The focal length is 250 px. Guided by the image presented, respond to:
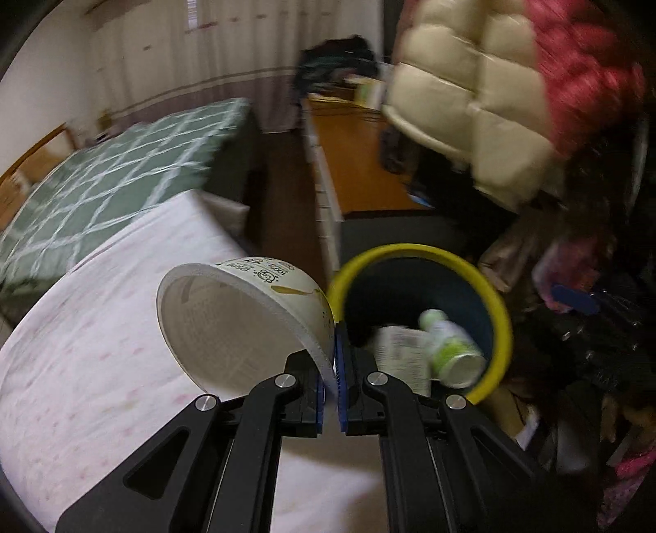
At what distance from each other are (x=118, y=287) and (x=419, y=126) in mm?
506

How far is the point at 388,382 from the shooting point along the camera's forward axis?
7.4cm

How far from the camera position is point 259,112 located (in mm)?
2272

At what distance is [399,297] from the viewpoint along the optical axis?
38.5 centimetres

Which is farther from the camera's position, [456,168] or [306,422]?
[456,168]

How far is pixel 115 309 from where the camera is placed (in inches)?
8.19

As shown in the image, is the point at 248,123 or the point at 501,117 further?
the point at 248,123

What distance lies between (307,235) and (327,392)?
1.392m

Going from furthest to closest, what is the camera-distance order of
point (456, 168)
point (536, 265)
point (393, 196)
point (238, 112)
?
point (238, 112) → point (393, 196) → point (456, 168) → point (536, 265)

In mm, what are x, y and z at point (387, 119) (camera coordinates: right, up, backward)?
(338, 821, -1171)

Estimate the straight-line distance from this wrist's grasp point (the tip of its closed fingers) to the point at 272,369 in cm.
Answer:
4.3

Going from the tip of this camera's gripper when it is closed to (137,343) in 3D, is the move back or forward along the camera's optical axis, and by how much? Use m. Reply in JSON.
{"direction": "forward", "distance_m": 0.058}

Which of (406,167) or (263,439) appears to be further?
(406,167)

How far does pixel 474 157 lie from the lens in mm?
310

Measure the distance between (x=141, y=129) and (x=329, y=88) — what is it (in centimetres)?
150.8

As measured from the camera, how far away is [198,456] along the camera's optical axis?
0.043 meters

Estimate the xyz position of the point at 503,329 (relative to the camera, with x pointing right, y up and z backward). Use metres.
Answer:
(0.231, -0.076, -0.262)

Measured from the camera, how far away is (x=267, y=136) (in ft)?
8.140

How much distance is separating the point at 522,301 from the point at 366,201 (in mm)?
446

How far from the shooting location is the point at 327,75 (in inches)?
59.64

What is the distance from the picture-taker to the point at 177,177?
0.706 meters

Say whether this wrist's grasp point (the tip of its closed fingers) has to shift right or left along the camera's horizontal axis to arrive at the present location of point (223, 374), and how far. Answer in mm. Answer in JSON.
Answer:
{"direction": "left", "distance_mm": 61}

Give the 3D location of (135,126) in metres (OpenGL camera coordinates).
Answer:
(-1.591, 1.207, -1.407)

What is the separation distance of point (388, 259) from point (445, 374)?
17.0cm

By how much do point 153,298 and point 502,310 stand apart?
16.70 inches

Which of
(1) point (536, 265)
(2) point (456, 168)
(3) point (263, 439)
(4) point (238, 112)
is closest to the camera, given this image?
(3) point (263, 439)

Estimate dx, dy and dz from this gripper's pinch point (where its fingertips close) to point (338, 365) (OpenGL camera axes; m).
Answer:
(0.005, -0.001, 0.041)
